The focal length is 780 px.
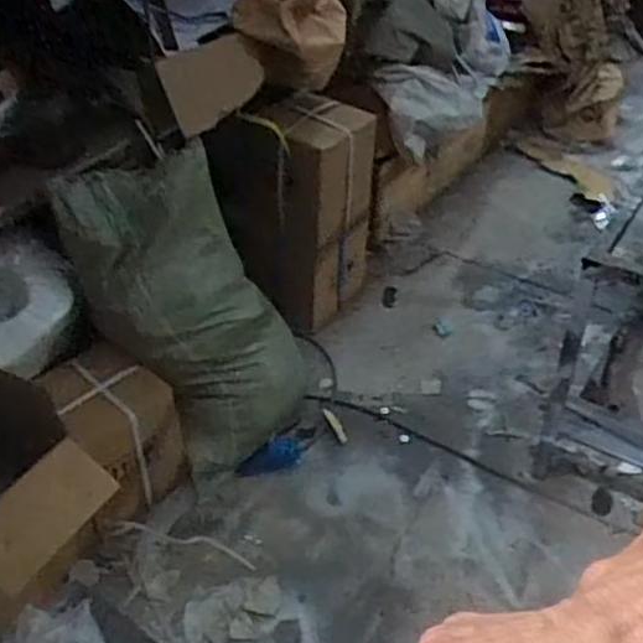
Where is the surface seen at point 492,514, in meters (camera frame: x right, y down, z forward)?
(0.380, 0.430, 1.721)

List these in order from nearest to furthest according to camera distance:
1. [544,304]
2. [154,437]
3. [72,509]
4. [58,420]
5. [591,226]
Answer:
[72,509] → [58,420] → [154,437] → [544,304] → [591,226]

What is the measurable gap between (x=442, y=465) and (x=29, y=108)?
3.835ft

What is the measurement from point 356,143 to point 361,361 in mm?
573

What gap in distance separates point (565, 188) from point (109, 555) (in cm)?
193.2

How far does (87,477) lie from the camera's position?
1392 millimetres

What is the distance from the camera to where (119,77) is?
1.622 m

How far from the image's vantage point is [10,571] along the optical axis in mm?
1298

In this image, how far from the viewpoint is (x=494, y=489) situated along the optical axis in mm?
1770

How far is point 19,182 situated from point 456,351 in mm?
1177

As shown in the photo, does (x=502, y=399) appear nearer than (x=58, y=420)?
No

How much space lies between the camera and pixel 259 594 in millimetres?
1565

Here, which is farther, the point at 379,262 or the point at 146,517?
the point at 379,262

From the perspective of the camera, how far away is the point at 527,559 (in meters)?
1.629

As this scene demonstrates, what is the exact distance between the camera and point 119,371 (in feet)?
5.334

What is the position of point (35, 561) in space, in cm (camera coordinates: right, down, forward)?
(-48.2, 40.5, 131.6)

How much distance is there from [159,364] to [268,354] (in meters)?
0.265

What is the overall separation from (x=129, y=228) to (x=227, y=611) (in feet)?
2.552

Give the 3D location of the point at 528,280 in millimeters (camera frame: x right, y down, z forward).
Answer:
(623, -123, 2345)

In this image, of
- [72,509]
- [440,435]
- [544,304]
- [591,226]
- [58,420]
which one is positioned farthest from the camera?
[591,226]

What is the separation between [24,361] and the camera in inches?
61.68

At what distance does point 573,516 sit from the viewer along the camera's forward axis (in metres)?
1.706

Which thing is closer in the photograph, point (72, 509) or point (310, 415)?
point (72, 509)
